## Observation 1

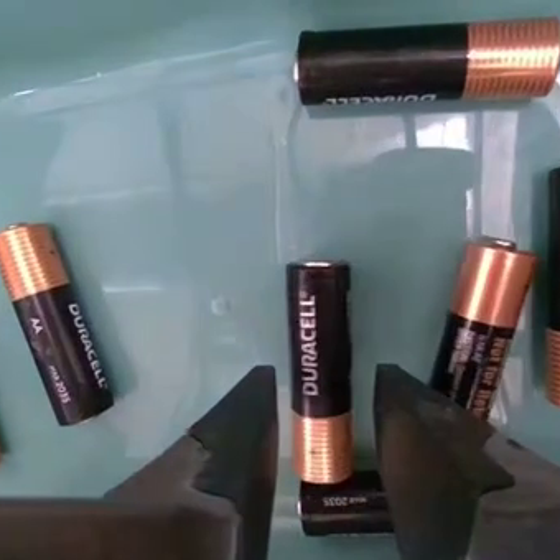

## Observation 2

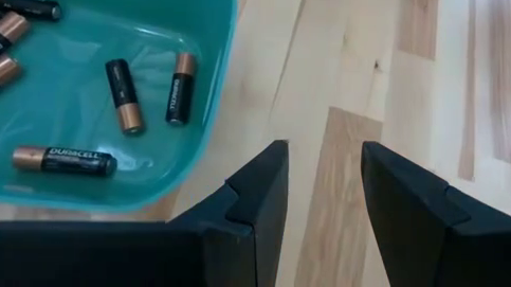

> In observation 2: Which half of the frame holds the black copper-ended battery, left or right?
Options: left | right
left
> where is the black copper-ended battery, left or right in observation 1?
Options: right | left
right
